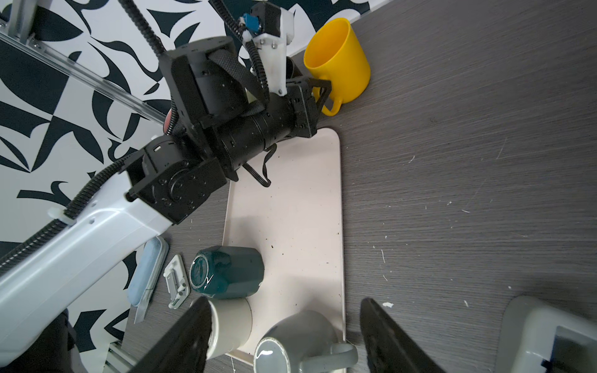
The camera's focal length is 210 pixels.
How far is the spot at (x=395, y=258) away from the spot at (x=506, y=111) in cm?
21.9 cm
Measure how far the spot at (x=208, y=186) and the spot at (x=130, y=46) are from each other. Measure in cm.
60.2 cm
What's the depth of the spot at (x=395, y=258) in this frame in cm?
28.2 cm
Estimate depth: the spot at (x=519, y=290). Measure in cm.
21.4 cm
